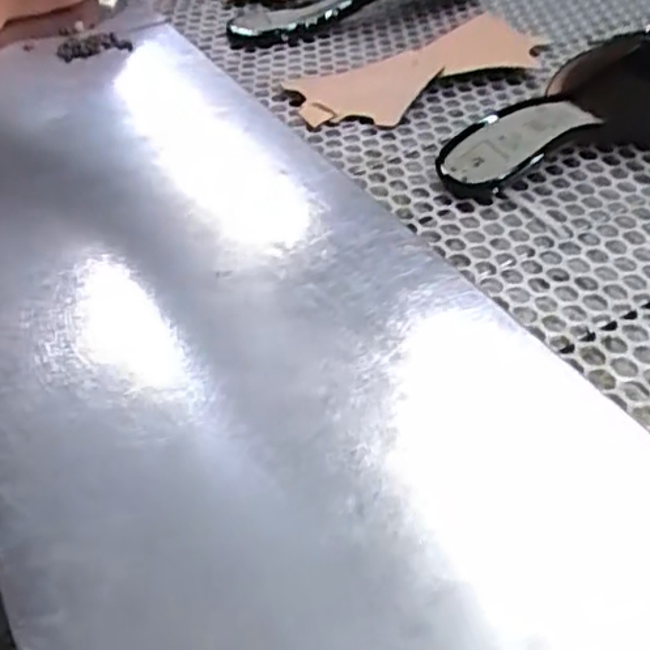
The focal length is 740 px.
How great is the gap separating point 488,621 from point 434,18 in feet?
1.884

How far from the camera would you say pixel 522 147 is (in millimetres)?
457

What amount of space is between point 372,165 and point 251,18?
0.279 meters

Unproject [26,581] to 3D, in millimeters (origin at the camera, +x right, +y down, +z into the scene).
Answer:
(-109, 94, 272)

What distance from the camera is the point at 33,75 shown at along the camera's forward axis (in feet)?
1.988

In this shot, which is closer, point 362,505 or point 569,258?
point 362,505

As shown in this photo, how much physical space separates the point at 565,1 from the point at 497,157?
0.990 feet

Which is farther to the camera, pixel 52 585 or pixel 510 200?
pixel 510 200

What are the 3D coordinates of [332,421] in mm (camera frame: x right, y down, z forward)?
(3, 41, 316)

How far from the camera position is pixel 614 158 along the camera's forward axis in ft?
1.569

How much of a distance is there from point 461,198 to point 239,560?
0.907 ft

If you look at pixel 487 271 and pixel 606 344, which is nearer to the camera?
pixel 606 344

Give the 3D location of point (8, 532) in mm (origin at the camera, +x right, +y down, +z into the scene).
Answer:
(-122, 80, 287)

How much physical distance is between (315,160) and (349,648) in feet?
1.038

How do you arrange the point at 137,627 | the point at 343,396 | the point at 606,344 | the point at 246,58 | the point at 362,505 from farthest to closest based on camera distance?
the point at 246,58 > the point at 606,344 > the point at 343,396 > the point at 362,505 > the point at 137,627

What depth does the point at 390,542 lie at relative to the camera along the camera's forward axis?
0.276 meters

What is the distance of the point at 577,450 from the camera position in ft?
1.034

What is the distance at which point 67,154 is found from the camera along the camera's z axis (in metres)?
0.498

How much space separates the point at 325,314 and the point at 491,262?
11.2 cm

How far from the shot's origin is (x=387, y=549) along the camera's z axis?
27.3 cm

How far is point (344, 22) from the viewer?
0.643 meters

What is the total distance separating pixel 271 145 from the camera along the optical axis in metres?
0.482

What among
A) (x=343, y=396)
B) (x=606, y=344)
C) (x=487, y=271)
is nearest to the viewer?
(x=343, y=396)
